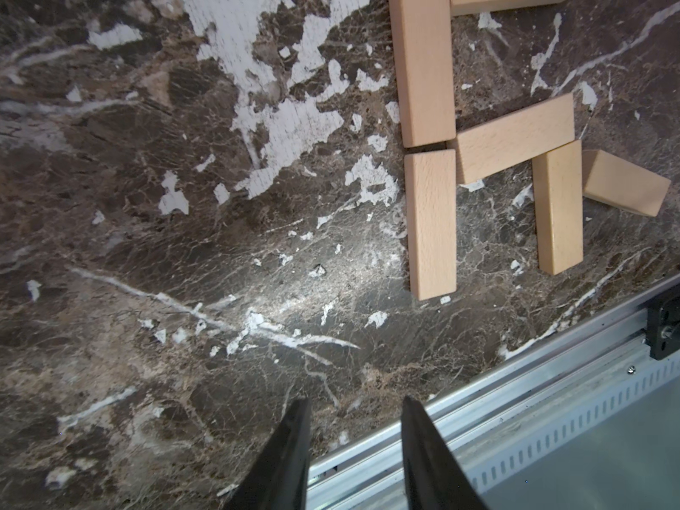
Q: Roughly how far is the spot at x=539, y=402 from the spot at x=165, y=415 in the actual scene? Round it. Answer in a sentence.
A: The distance is about 31 centimetres.
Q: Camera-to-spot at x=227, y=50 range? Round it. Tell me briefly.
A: Somewhere near 15 centimetres.
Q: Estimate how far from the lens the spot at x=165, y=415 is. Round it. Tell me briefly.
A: Maybe 19 centimetres.
